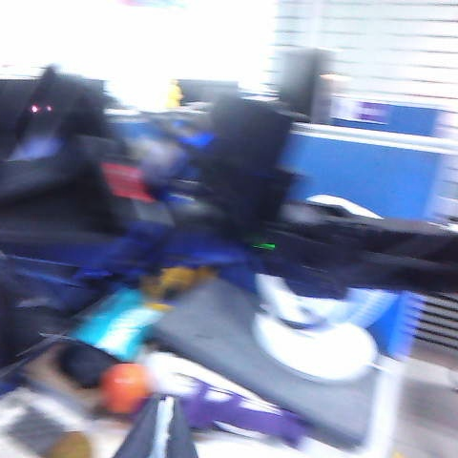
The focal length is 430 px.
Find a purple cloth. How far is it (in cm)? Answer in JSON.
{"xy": [227, 409], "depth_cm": 68.0}
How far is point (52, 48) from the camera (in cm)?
267.8
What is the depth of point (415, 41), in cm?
195.3
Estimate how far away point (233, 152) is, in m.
0.277
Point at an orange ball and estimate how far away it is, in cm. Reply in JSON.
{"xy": [126, 385], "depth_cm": 69.6}
